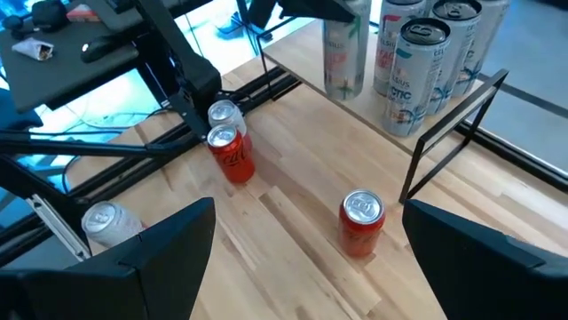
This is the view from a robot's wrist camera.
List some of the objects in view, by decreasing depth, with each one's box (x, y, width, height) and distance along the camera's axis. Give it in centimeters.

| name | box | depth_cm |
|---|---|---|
| crumpled white wrapper | [12, 37, 42, 24] | 90.2 |
| red soda can | [207, 124, 49, 59] | 51.2 |
| silver soda can | [82, 202, 64, 46] | 44.2 |
| red soda can | [339, 189, 46, 68] | 39.2 |
| silver soda can | [373, 0, 53, 96] | 37.5 |
| silver soda can | [453, 0, 57, 97] | 34.9 |
| silver soda can | [323, 0, 49, 100] | 34.6 |
| silver soda can | [427, 0, 55, 115] | 33.2 |
| silver soda can | [383, 18, 67, 119] | 31.2 |

